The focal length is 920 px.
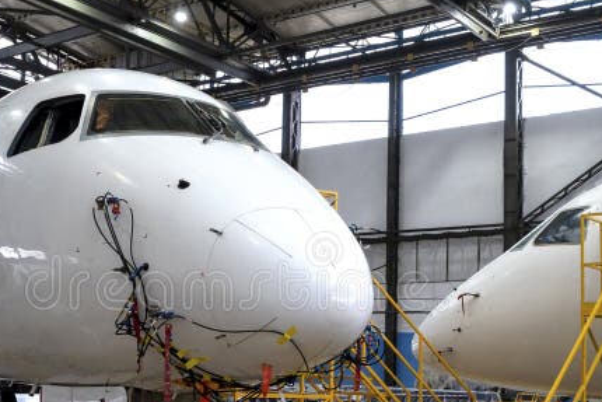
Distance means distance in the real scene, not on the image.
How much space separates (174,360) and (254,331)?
0.69 metres

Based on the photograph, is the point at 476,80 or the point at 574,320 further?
the point at 476,80

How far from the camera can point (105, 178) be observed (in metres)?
6.65

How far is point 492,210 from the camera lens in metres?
30.8

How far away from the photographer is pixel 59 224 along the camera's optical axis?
6.73m

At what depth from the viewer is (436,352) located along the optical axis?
37.1 feet

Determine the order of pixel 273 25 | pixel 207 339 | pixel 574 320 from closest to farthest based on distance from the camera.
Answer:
pixel 207 339, pixel 574 320, pixel 273 25

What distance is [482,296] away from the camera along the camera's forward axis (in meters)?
11.0

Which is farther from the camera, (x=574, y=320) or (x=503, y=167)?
(x=503, y=167)

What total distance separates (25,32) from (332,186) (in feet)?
40.4

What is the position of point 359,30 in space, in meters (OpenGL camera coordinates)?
(1.63, 4.84, -26.87)

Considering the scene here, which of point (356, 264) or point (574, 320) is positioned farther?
point (574, 320)

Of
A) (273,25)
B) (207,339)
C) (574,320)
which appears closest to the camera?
(207,339)

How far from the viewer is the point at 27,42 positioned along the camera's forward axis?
28862 mm

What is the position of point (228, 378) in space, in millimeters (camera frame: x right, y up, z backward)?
(-517, -1278, -6543)

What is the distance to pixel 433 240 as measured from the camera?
32023 millimetres

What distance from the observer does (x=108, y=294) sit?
6.42m

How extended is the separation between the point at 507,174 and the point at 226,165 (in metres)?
24.4

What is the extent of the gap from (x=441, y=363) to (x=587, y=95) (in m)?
20.3

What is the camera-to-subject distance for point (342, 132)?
35.0 metres

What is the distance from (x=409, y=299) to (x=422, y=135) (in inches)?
226

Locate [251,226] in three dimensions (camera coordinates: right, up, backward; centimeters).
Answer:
(-33, -17, -616)

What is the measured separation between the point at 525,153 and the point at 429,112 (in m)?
4.09
